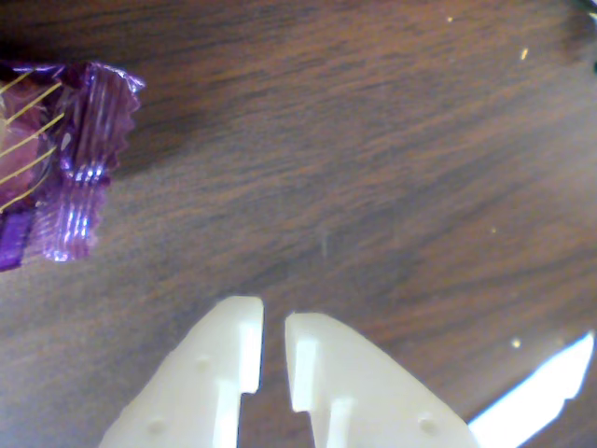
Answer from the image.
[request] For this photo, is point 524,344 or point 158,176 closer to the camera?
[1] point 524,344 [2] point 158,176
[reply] 2
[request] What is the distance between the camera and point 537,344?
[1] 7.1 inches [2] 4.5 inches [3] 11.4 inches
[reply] 3
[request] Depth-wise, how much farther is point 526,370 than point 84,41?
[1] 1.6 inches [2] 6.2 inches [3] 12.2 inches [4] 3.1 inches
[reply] 2
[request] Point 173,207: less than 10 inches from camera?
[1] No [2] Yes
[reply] 2
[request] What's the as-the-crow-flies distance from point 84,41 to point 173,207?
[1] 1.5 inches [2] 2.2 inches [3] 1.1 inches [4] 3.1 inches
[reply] 4
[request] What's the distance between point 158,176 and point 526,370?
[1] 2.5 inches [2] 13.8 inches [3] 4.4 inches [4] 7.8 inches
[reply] 2
